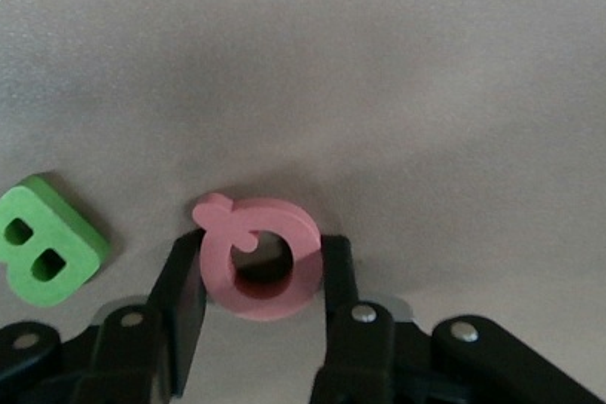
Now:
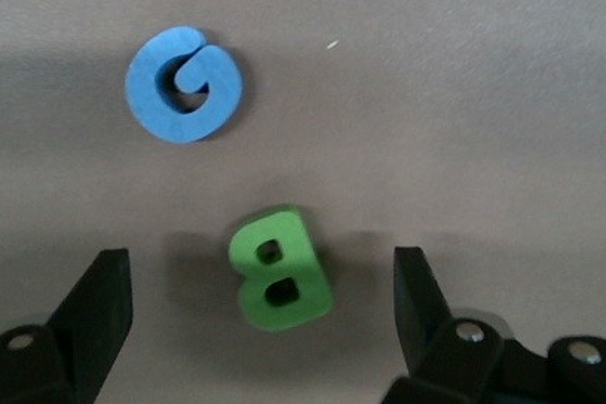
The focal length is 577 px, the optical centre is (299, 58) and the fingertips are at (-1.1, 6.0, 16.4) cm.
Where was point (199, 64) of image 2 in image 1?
out of view
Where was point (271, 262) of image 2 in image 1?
[23, 240]
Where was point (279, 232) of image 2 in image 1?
[19, 209]
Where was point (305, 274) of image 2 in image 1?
[61, 240]
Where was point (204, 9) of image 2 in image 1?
out of view
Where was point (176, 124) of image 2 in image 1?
out of view
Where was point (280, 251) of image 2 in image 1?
[28, 227]
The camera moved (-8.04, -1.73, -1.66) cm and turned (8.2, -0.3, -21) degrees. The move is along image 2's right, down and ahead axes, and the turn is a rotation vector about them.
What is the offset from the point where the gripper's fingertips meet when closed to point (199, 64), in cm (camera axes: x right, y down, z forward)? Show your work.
Same point in image 1: out of view, so can't triangulate
Depth ≈ 16.3 cm
Right of the camera = (x − centre x) × depth ÷ focal length = (199 − 299) × 16.3 ÷ 577 = -2.8 cm
Down from the camera = (y − centre y) × depth ÷ focal length = (64 − 58) × 16.3 ÷ 577 = 0.2 cm
Offset = (right, down, depth) − fingertips = (-2.8, 0.2, 16.3) − (-1.1, 6.0, 16.4) = (-1.7, -5.8, -0.1) cm
Between the fingers? no
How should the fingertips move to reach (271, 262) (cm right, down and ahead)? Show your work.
Same point in image 1: (23, 240)
Lens distortion: small
With the camera's turn undone = (23, 240) rotated by (-8.2, 0.3, 21) degrees = (-49, 215)
Parallax in x = -49 − 271 = -320 px
Pixels from centre = -49 − 299 = -348 px
Depth = (focal length × move right − pixels from centre × move ahead) ÷ parallax = (577 × (-8.04) − (-348) × (-1.66)) ÷ (-320) = (-4639.08 − 577.68) ÷ (-320) = -5216.76 ÷ (-320) = 16.3 cm
Right of the camera = (x − centre x) × depth ÷ focal length = (271 − 299) × 16.3 ÷ 577 = -0.8 cm
Down from the camera = (y − centre y) × depth ÷ focal length = (262 − 58) × 16.3 ÷ 577 = 5.8 cm
Offset = (right, down, depth) − fingertips = (-0.8, 5.8, 16.3) − (-1.1, 6.0, 16.4) = (0.3, -0.2, -0.1) cm
Between the fingers? yes
